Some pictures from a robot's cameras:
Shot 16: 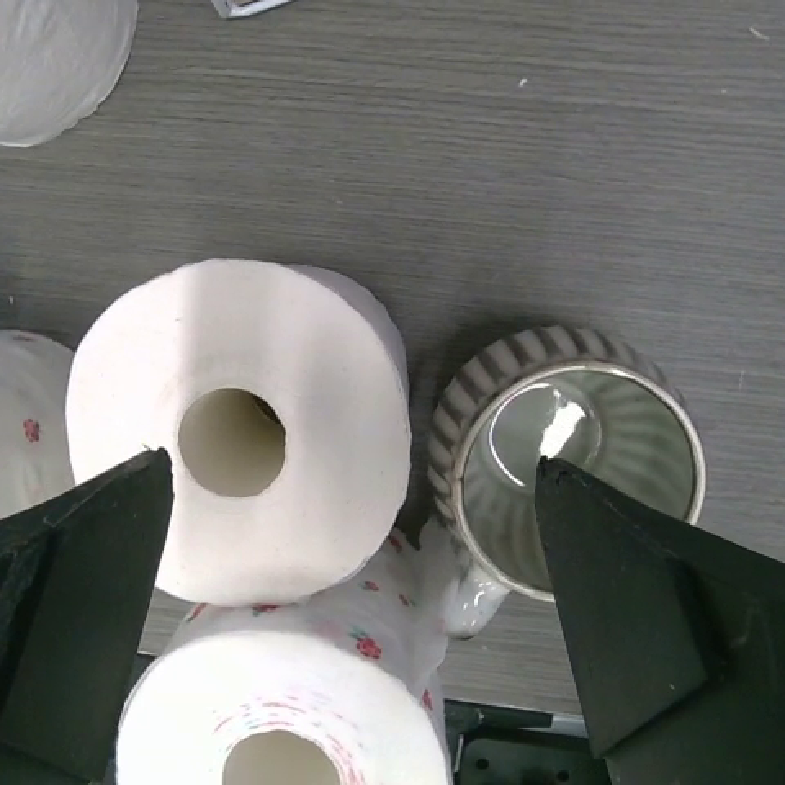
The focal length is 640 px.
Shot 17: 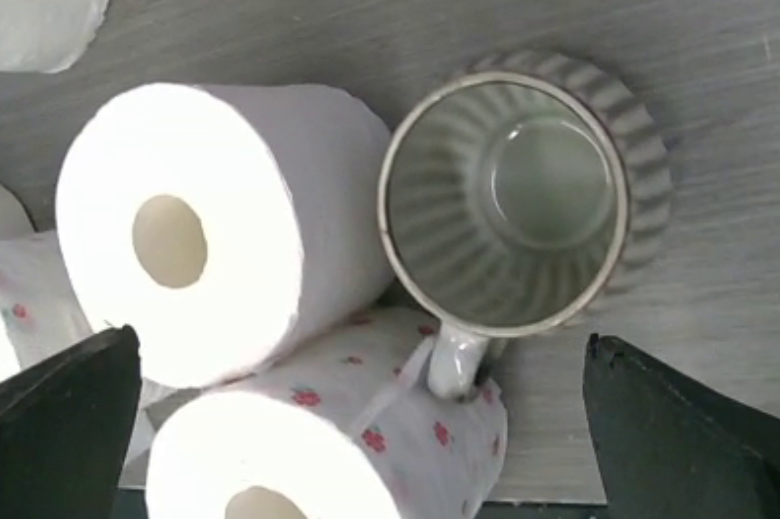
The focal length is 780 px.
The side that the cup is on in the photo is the right.
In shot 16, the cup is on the right.
